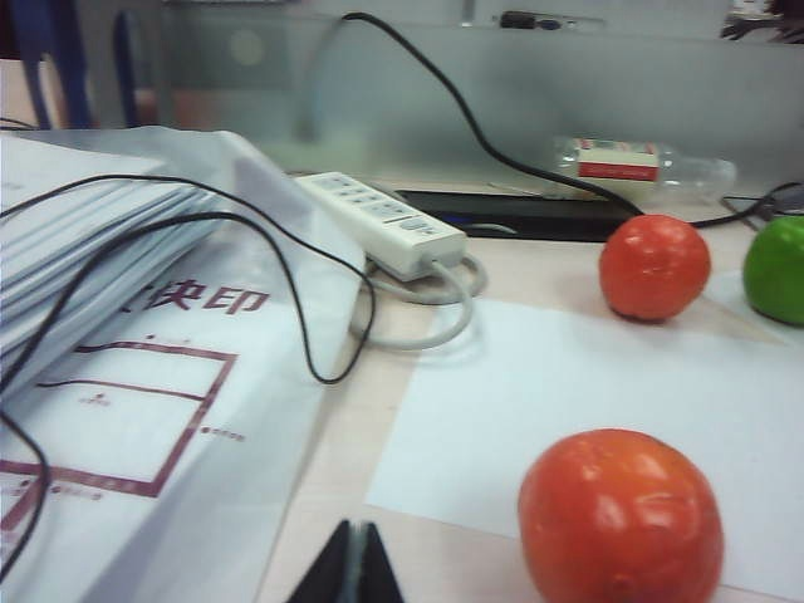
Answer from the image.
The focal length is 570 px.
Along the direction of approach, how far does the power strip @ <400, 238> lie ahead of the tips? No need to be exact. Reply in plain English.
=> Depth-wise, along the approach, the power strip @ <400, 238> lies in front of the fingers by 34 centimetres.
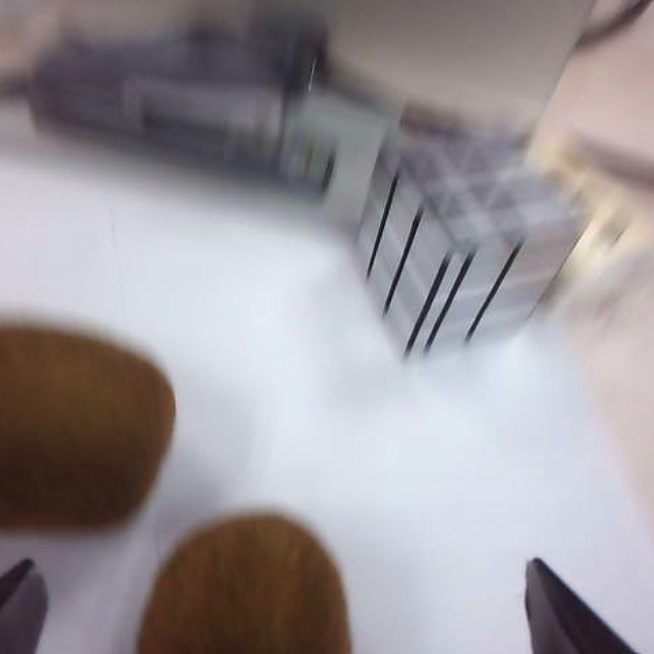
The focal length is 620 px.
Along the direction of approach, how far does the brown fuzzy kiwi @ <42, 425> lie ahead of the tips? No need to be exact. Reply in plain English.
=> Depth-wise, along the approach, the brown fuzzy kiwi @ <42, 425> lies in front of the fingers by 6 centimetres.
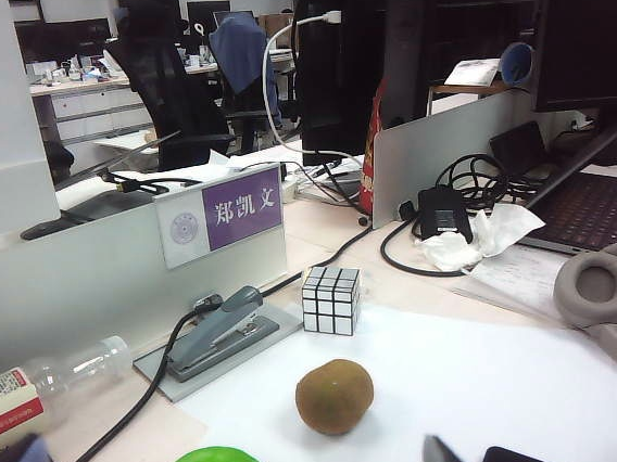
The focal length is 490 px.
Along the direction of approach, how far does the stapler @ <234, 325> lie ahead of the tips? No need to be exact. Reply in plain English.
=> Depth-wise, along the approach, the stapler @ <234, 325> lies in front of the fingers by 36 centimetres.
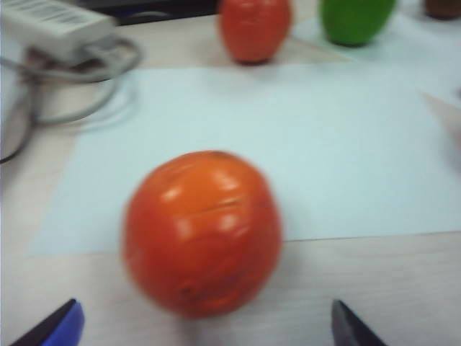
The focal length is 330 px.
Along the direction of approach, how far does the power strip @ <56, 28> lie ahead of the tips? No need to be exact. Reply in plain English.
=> Depth-wise, along the approach, the power strip @ <56, 28> lies in front of the fingers by 27 centimetres.
